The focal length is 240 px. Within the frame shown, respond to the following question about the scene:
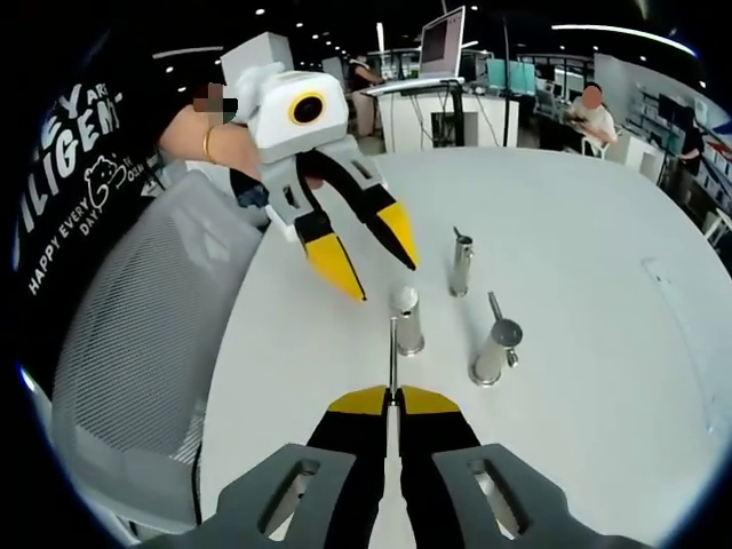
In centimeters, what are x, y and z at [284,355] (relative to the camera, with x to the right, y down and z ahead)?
(-9.1, 7.1, 20.5)

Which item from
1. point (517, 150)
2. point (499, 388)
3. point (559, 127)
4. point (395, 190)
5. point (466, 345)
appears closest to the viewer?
point (499, 388)

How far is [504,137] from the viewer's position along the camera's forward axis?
1.469 metres

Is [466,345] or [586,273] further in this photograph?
[586,273]

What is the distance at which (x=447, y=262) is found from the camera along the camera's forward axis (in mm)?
257

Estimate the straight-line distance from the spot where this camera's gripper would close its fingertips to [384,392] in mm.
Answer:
23

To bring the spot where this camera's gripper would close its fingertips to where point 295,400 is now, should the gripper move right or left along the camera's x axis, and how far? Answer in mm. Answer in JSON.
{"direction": "left", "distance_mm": 75}

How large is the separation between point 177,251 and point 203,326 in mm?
100

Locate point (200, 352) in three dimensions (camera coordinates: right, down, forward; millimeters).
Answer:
(-211, 87, 214)

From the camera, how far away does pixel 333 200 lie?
1.286ft

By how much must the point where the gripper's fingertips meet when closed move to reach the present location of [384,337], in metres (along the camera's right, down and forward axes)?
(-0.001, -0.010, 0.080)

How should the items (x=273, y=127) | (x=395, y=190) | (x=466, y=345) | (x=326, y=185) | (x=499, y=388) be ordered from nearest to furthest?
(x=273, y=127), (x=499, y=388), (x=466, y=345), (x=395, y=190), (x=326, y=185)

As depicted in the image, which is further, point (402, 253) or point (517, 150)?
point (517, 150)

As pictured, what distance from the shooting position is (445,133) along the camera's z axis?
2.279 metres

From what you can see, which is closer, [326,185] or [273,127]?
[273,127]

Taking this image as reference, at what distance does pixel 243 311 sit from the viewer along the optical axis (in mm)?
248

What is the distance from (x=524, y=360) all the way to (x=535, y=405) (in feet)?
0.133

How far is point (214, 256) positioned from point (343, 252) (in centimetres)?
23.3

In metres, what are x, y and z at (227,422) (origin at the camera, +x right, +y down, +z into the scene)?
(-0.142, 0.132, 0.158)

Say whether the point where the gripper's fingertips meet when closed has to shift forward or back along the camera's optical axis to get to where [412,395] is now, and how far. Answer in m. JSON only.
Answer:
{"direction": "back", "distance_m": 0.024}

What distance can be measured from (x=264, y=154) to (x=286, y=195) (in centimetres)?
3.8

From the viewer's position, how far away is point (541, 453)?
11.2cm

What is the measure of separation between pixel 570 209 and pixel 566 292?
0.197m

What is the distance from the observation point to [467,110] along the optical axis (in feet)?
5.016

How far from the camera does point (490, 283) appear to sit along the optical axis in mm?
229

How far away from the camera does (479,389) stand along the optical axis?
16.1cm

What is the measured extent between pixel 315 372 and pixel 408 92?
0.763 meters
